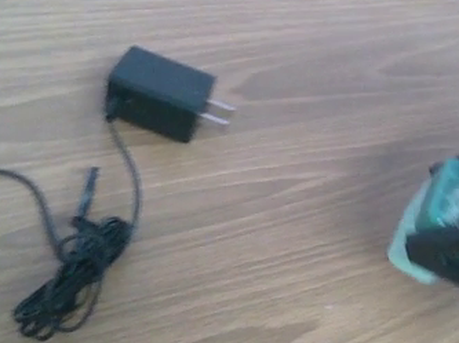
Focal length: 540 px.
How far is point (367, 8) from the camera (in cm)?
40.7
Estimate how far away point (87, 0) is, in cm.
33.2
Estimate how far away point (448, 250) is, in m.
0.225
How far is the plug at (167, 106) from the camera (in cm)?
28.8
